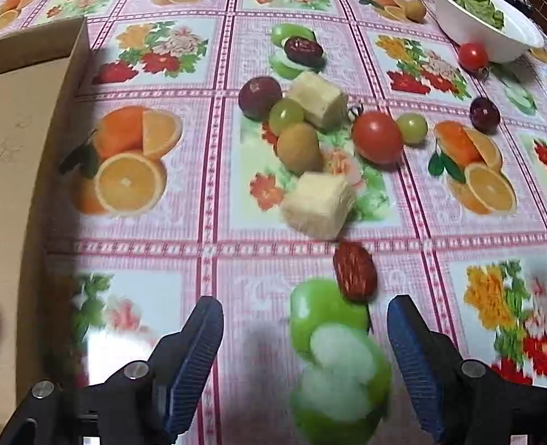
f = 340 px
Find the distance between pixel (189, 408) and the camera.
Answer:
The depth is 7.9 centimetres.
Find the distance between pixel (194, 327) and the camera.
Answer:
The depth is 10.1 centimetres.
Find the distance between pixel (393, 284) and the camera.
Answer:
The depth is 17.3 centimetres.
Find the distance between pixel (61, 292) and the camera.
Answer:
The depth is 15.4 centimetres.
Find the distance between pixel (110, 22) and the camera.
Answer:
The depth is 27.1 centimetres.
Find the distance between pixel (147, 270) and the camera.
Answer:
The depth is 16.6 centimetres.
